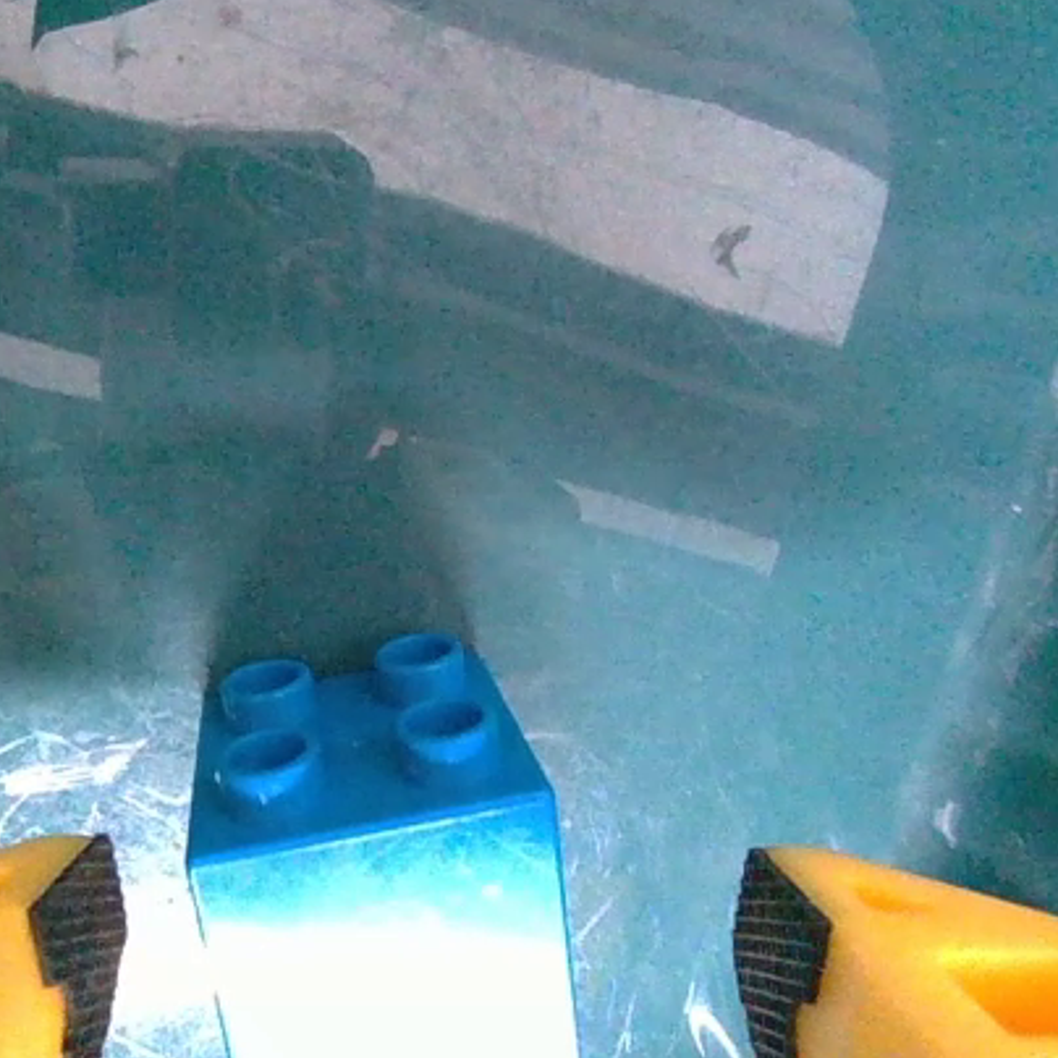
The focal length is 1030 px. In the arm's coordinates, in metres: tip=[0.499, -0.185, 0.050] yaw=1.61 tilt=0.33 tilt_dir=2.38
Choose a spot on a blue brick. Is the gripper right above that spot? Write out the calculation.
Blue brick: pixel (375, 875)
Where the gripper would land: (431, 892)
Offset right in the picture ≈ -0.007 m
Offset up in the picture ≈ 0.006 m
Picture right, in the arm's axes = (cos(yaw), sin(yaw)) = (cos(1.61), sin(1.61)) = (-0.039, 0.999)
Picture up, in the arm's axes = (-sin(yaw), cos(yaw)) = (-0.999, -0.039)
Move = offset right × picture right + offset up × picture up = -0.007 × (-0.039, 0.999) + 0.006 × (-0.999, -0.039) = (-0.006, -0.007) m
New position = tip + move = (0.499, -0.185) + (-0.006, -0.007) = (0.493, -0.192) m
Distance to move = √((-0.006)² + (-0.007)²) = 0.009 m
Lined up (within 0.02 m)? 0.009 < 0.02, so yes
